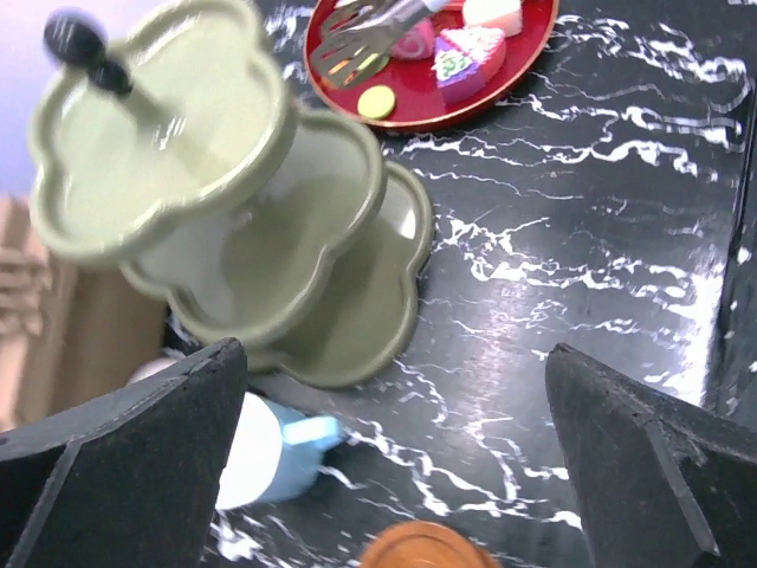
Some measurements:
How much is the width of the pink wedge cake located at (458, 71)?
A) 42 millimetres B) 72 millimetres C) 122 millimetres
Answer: A) 42 millimetres
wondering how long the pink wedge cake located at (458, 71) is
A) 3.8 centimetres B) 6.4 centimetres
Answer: B) 6.4 centimetres
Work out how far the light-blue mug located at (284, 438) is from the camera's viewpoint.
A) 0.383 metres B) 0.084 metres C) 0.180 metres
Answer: A) 0.383 metres
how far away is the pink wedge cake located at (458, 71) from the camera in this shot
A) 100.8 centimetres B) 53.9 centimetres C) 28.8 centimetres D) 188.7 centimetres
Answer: B) 53.9 centimetres
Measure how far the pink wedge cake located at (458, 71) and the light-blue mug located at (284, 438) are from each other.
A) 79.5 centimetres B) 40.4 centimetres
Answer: B) 40.4 centimetres
